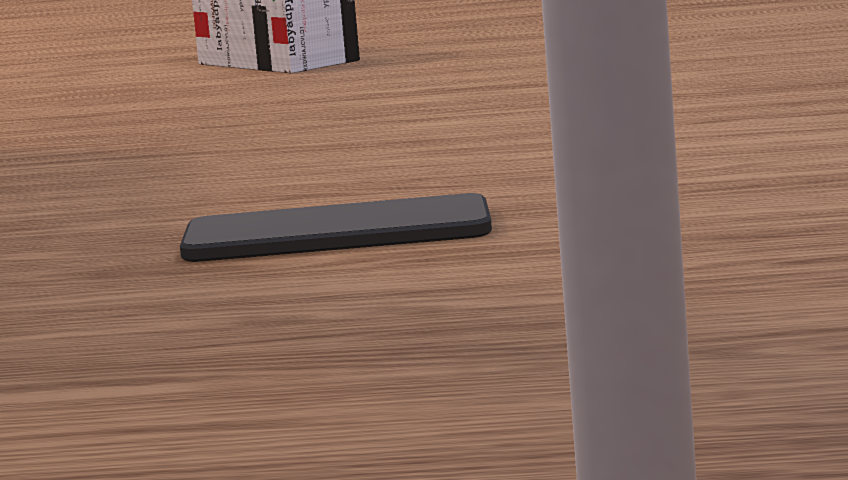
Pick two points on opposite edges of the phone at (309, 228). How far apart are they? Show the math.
Actual span ≈ 14.3 cm
Edge pixels: (182, 240), (489, 213)
Span in the image = sqrt((489 - 182)^2 + (240 - 213)^2) = 308 px
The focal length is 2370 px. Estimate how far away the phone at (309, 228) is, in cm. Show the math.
Distance from the camera = focal length * actual span / span in the image = 2370 * 14.3 / 308 = 110.0 cm
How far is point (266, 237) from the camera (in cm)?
109.3
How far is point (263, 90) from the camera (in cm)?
161.4
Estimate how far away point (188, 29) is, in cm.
200.3
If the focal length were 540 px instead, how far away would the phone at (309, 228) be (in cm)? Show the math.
Distance from the camera = focal length * actual span / span in the image = 540 * 14.3 / 308 = 25.1 cm
